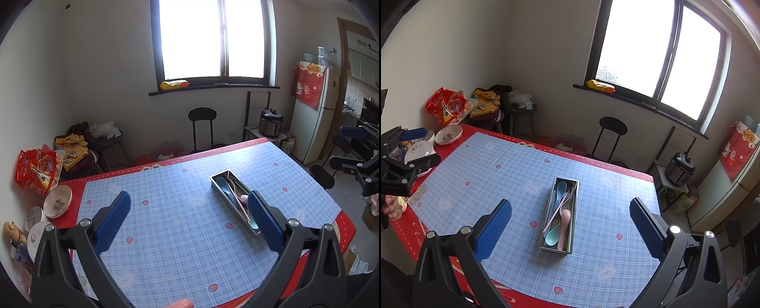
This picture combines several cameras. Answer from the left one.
The picture puts the table seen at (166,227) at a depth of 42.4 centimetres.
The distance of the table seen at (166,227) from the metal tray seen at (235,210) is about 23.0 centimetres.
The metal tray seen at (235,210) is at a depth of 42.2 centimetres.
Relative to the camera, pixel (130,108) sits at a depth of 117.2 centimetres.
In the depth comparison of pixel (77,143) and pixel (206,62), the closer one is pixel (77,143).
Measured from the camera, pixel (137,155) is 141.1 centimetres away.
Pixel (196,85) has a depth from the camera of 129.7 centimetres.
